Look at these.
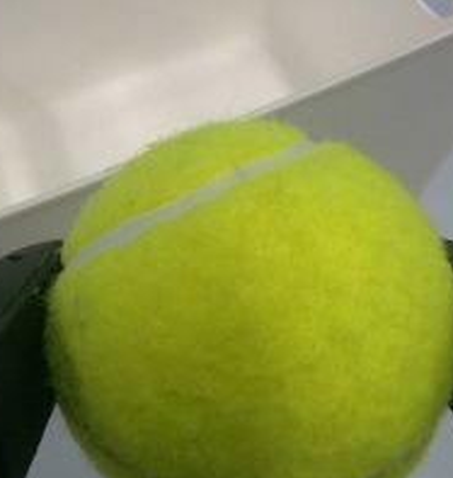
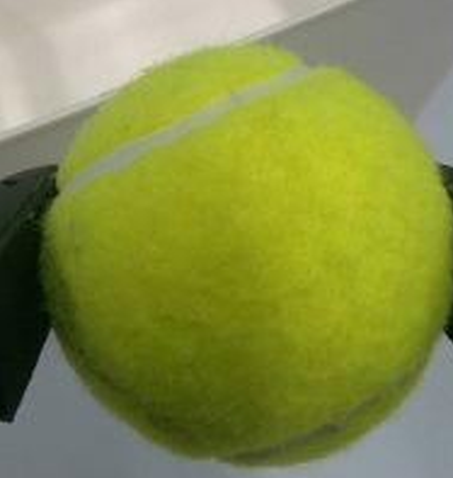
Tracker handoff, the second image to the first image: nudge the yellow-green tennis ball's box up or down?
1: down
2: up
1
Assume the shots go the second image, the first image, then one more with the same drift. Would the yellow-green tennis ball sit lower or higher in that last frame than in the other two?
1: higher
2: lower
2
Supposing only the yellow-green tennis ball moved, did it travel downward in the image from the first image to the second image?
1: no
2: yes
1
